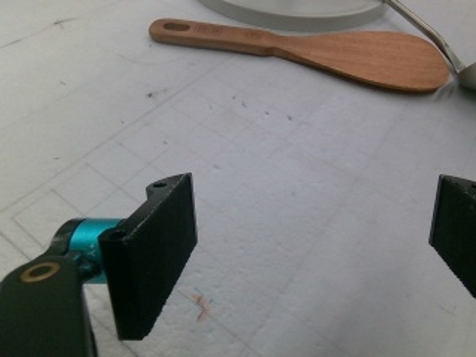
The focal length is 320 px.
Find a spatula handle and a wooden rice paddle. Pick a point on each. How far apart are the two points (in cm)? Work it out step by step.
Spatula handle: pixel (174, 31), depth ≈ 23.7 cm
Wooden rice paddle: pixel (388, 60), depth ≈ 24.0 cm
Offset in the image plane ≈ 16.0 cm
Depth offset = 24.0 − 23.7 = 0.3 cm
Distance = √(offset in the image plane² + depth offset²) = √(16.0² + 0.3²) = 16.0 cm
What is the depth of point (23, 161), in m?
0.165
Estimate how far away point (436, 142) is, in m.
0.201
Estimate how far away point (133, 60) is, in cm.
22.5
